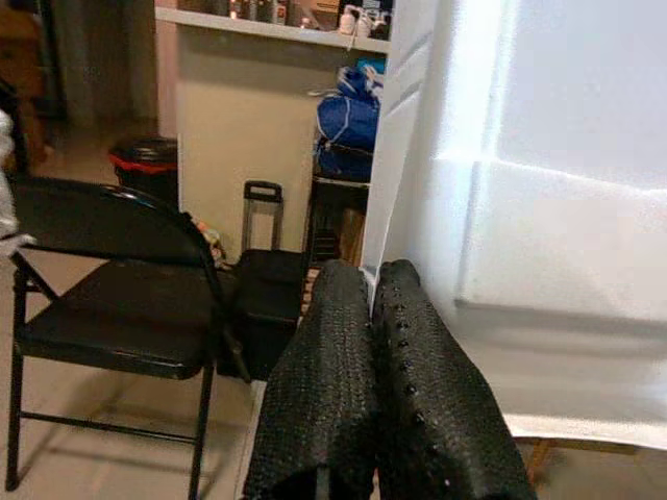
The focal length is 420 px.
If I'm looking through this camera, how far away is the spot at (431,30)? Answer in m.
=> 0.094 m.
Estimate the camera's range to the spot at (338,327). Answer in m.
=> 0.066 m.
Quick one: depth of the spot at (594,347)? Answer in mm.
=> 105 mm.
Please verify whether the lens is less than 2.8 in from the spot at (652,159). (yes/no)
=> No.
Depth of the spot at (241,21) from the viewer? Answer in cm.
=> 125.2 cm.
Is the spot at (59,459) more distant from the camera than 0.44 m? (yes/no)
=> Yes.
